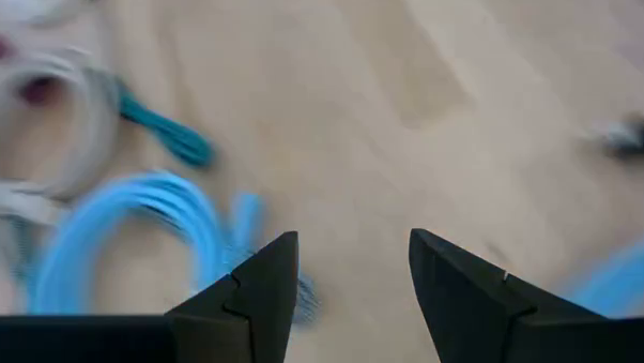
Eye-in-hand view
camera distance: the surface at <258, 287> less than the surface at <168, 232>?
Yes.
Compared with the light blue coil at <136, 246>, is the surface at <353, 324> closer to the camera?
Yes.
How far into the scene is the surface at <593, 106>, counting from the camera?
21 cm.
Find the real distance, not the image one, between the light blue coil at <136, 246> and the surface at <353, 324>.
17 cm.
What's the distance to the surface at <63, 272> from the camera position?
23 cm.
